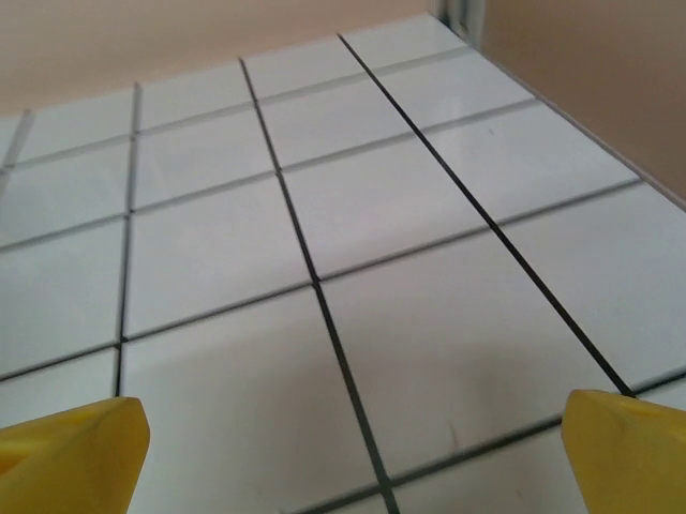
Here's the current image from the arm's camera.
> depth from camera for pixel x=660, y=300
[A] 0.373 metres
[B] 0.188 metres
B
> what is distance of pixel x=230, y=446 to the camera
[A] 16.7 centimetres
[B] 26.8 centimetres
A
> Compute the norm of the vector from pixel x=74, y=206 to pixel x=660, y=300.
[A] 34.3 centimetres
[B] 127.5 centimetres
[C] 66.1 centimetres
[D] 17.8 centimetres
A
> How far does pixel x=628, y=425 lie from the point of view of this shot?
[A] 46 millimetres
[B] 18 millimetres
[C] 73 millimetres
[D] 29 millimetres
C
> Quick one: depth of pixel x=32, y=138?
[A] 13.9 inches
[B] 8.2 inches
A
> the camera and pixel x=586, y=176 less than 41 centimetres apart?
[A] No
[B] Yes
B
